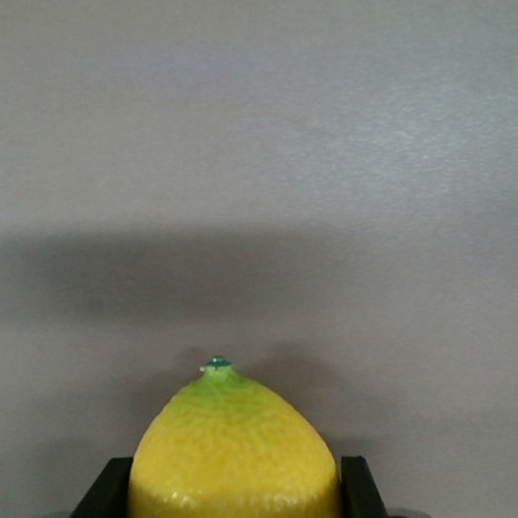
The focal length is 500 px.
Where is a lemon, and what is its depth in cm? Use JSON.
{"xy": [235, 512], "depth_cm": 11.5}
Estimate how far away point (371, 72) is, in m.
0.15
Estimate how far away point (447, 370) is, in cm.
16.7
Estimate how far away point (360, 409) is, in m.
0.17
